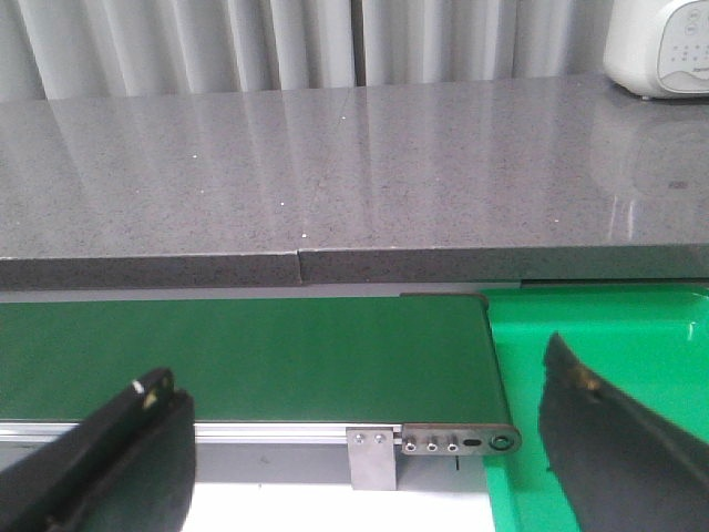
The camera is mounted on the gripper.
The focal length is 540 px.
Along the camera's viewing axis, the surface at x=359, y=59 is 1.065 meters out.
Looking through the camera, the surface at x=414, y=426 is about 0.380 meters away.
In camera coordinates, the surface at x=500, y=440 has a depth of 0.375 meters.
